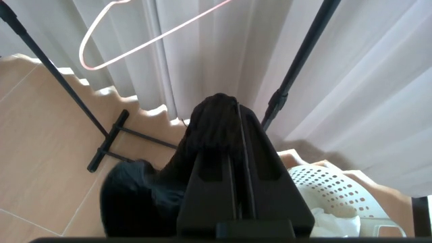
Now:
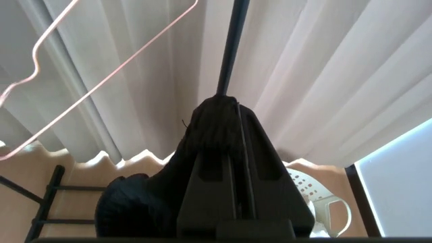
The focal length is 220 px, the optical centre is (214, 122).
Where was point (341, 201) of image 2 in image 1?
[397, 228]
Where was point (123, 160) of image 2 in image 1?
[177, 119]
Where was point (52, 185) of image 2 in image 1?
[117, 125]
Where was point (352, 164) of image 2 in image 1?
[424, 196]
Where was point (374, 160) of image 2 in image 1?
out of view
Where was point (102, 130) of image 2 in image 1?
[167, 86]
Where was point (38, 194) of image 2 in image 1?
[106, 128]
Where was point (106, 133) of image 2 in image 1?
[170, 89]
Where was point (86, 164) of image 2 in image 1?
[148, 113]
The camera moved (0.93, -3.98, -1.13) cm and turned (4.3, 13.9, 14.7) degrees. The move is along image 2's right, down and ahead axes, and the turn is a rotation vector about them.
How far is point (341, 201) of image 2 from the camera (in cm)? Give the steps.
Same point in image 1: (397, 228)
Lens distortion: small
Without the rotation = (397, 228) rotated by (-4.3, -13.9, -14.7) degrees = (343, 192)
Parallax in y = 192 - 201 = -9 px, too small to triangulate
Depth: about 95.2 cm
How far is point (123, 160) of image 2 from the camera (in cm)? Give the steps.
Same point in image 1: (177, 119)
Lens distortion: small
Without the rotation = (177, 119) rotated by (-4.3, -13.9, -14.7) degrees = (122, 153)
Parallax in y = 153 - 160 = -7 px, too small to triangulate
Depth: about 126.2 cm
